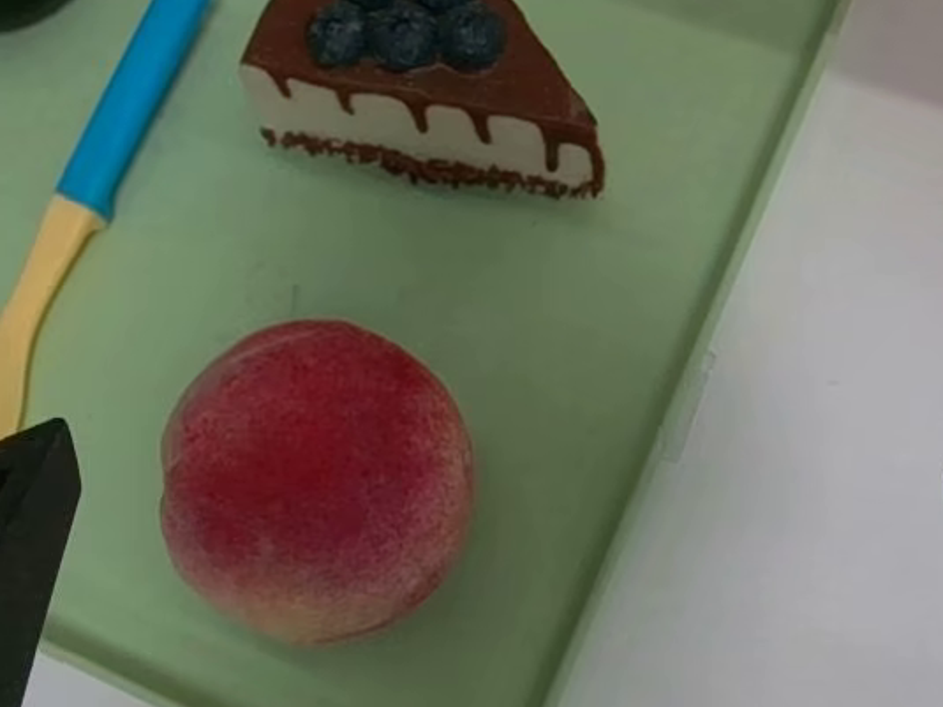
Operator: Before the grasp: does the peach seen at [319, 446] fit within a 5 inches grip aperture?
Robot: Yes
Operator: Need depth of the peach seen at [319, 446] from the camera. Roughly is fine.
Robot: 9 inches
